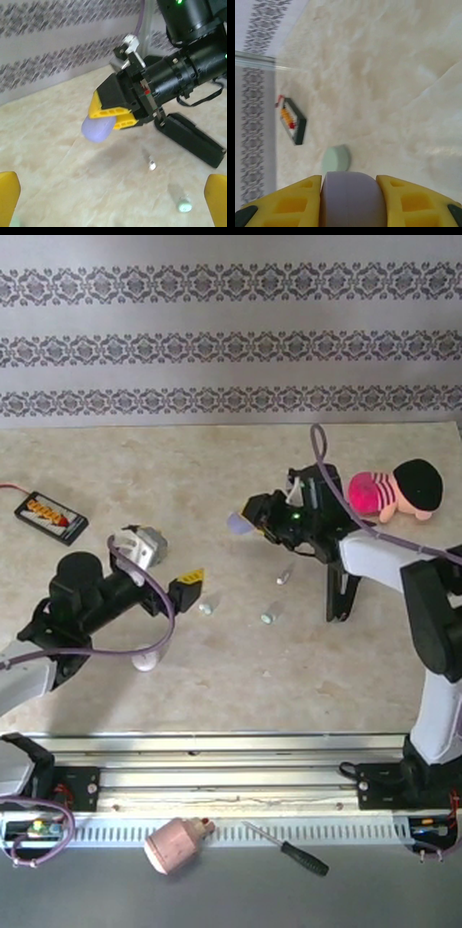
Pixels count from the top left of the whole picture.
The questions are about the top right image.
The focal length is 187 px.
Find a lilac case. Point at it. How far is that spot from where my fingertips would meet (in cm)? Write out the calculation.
Where the fingertips would meet: pixel (346, 185), depth ≈ 9.3 cm
Lilac case: pixel (352, 201), depth ≈ 7.0 cm
Ahead = object depth − fingertip depth = 7.0 − 9.3 = -2.3 cm
Right of the fingertips ≈ 0.2 cm
Down from the fingertips ≈ -0.3 cm
Straight-line distance = √(ahead² + right² + down²) = √((-2.3)² + 0.2² + (-0.3)²) = 2.3 cm
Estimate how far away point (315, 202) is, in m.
0.069
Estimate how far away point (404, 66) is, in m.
0.198
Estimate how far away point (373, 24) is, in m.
0.241
